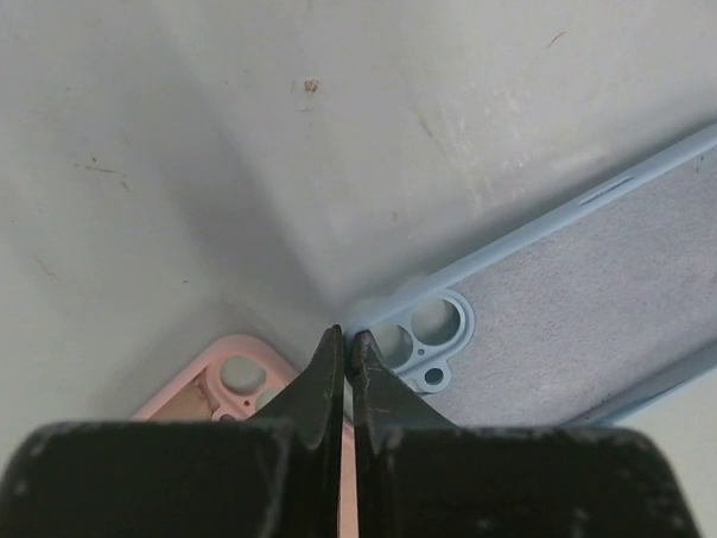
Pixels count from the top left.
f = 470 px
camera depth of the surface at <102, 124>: 0.139 m
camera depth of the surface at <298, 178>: 0.146 m
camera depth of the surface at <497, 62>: 0.139 m
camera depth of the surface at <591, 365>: 0.166 m
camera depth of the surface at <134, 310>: 0.155 m
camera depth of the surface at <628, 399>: 0.169 m
